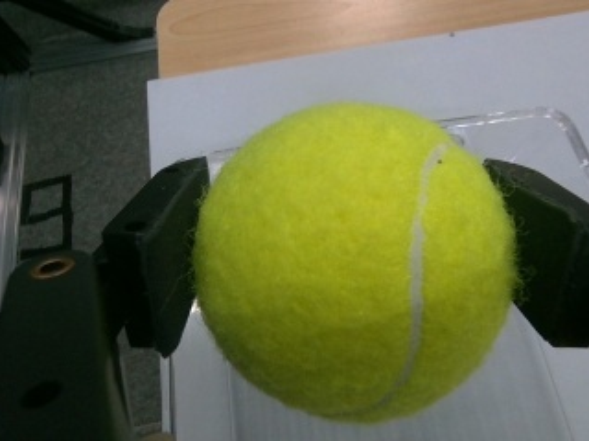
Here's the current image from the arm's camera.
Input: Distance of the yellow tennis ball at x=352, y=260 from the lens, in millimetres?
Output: About 53 millimetres
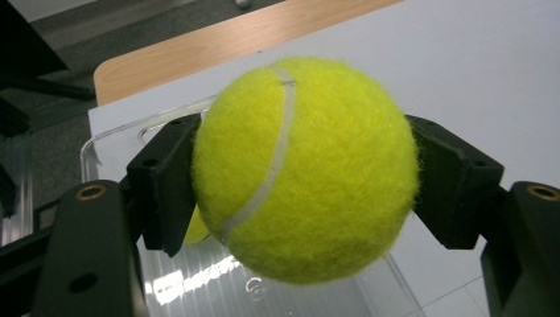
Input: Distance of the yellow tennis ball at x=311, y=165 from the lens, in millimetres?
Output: About 53 millimetres
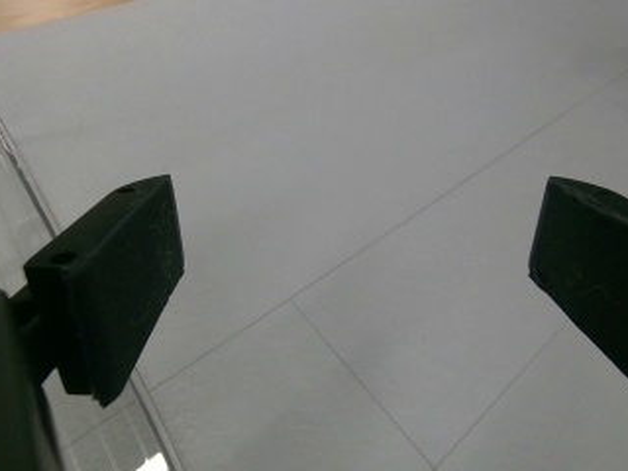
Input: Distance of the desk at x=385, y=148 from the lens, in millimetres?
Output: About 269 millimetres
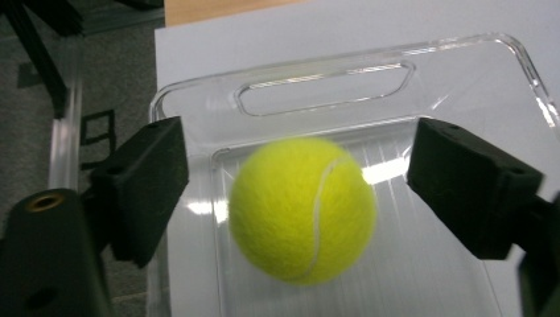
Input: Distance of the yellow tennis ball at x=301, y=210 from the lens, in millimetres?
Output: About 112 millimetres
